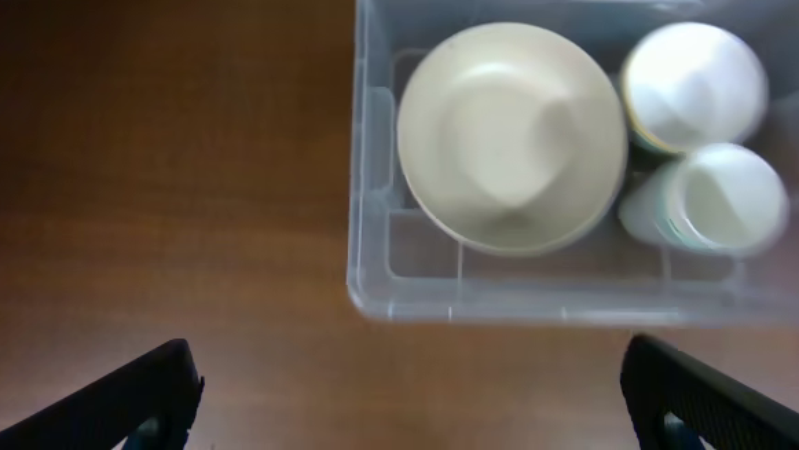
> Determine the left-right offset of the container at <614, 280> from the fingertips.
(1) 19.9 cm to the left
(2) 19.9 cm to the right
2
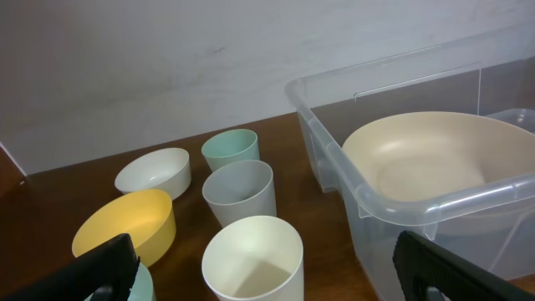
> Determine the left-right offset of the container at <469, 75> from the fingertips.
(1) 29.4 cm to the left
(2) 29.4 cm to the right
2
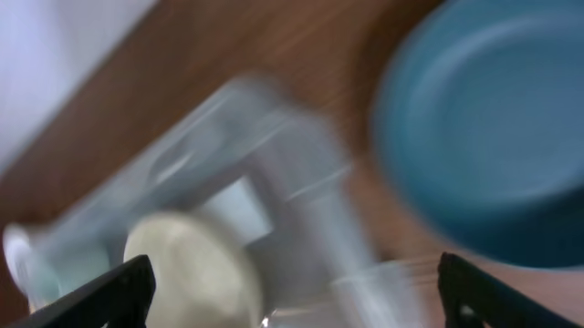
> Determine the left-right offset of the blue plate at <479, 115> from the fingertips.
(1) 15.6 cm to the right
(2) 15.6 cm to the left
1
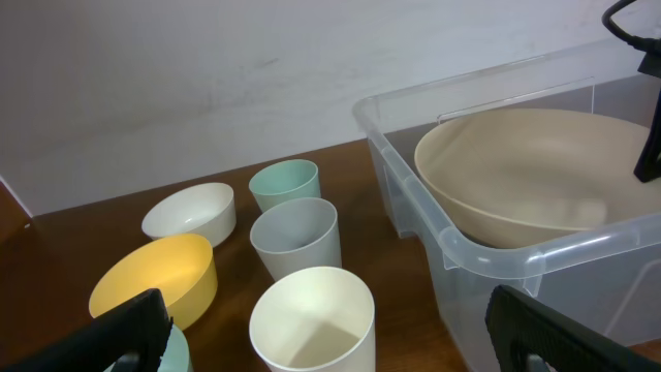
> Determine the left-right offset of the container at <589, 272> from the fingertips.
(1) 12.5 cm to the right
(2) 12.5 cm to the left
1
